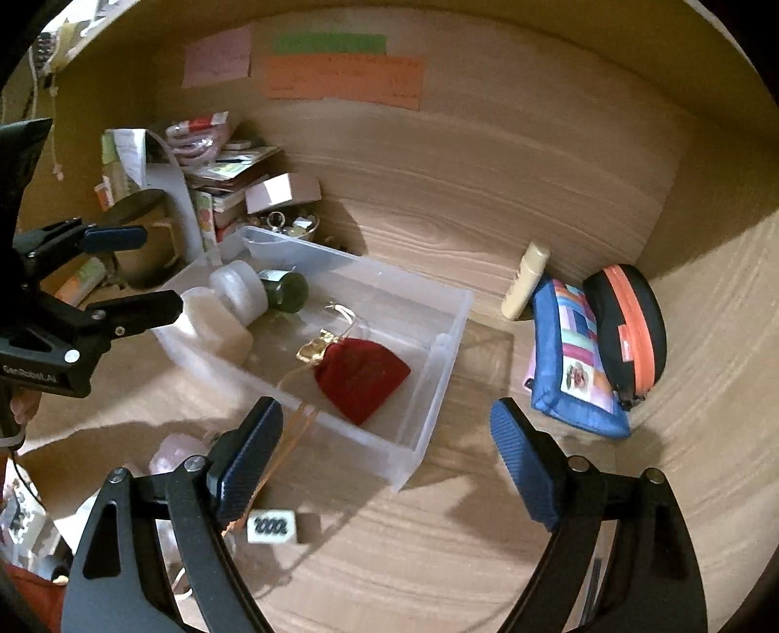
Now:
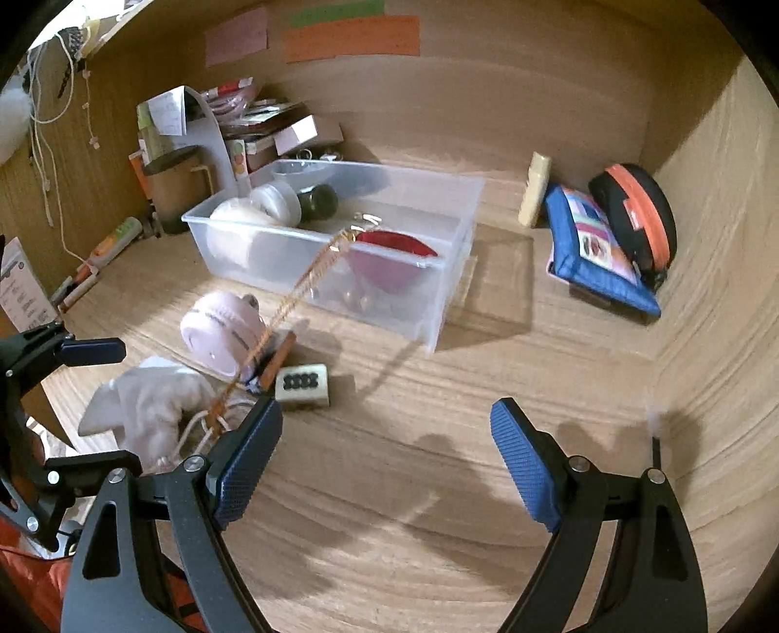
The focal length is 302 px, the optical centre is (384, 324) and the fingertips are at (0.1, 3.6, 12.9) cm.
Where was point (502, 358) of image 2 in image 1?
[465, 497]
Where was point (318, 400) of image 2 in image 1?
[287, 543]
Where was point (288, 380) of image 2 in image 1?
[259, 524]
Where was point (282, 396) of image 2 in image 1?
[254, 539]
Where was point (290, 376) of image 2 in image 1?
[260, 520]
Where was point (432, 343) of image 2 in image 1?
[398, 484]
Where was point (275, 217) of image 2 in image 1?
[238, 313]
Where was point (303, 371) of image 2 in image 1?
[272, 516]
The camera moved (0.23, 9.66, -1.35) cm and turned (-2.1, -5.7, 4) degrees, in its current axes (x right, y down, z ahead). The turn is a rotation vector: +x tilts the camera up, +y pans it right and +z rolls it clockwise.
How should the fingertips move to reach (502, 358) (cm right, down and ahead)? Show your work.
In image 1: (465, 497)
Lens distortion: too large to triangulate
Depth ≈ 21.3 cm
Right of the camera ≈ 8.8 cm
Down from the camera ≈ 2.6 cm
From the fingertips = (right, down, depth) - fingertips = (8.8, 2.6, 21.3) - (0.1, 3.6, 12.9) = (8.7, -1.0, 8.4) cm
If I closed now, would that point be between the fingertips? no
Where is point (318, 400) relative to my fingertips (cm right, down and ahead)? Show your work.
In image 1: (287, 543)
Lens distortion: too large to triangulate
Depth ≈ 17.8 cm
Right of the camera ≈ -4.1 cm
Down from the camera ≈ 4.7 cm
From the fingertips = (right, down, depth) - fingertips = (-4.1, 4.7, 17.8) - (0.1, 3.6, 12.9) = (-4.2, 1.1, 4.9) cm
If I closed now, would that point be between the fingertips? no
